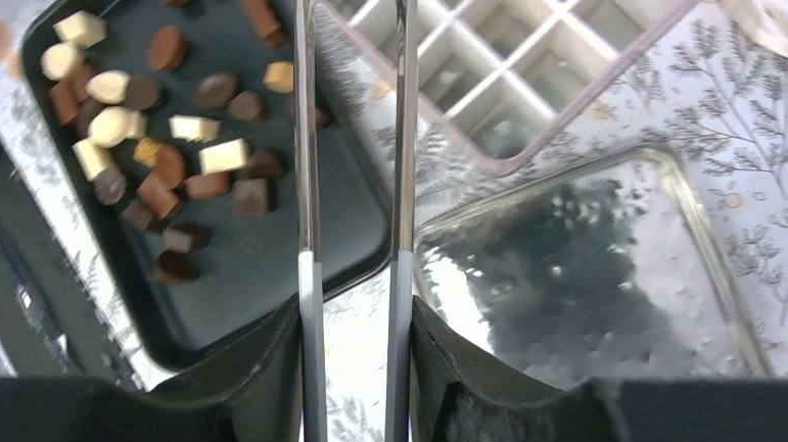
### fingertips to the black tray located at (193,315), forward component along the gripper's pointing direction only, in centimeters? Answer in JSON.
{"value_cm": 11.7}

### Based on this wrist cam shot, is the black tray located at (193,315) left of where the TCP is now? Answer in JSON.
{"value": true}

